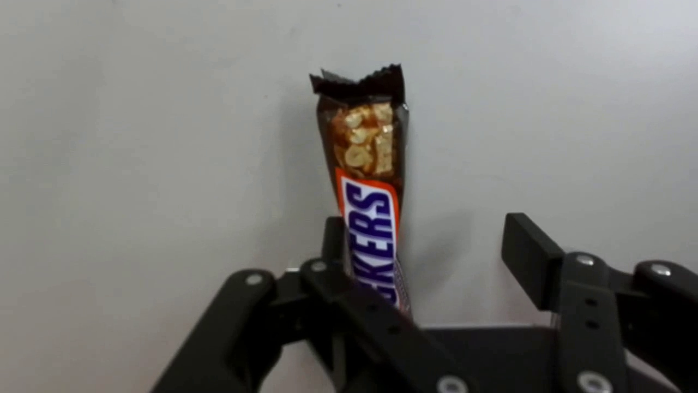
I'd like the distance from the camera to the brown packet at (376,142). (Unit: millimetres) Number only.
138

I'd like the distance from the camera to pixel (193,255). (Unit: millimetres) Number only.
172

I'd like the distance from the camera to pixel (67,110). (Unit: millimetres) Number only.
150

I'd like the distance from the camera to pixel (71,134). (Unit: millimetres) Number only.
153

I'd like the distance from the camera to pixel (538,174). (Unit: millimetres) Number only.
173

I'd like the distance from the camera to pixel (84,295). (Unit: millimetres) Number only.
174

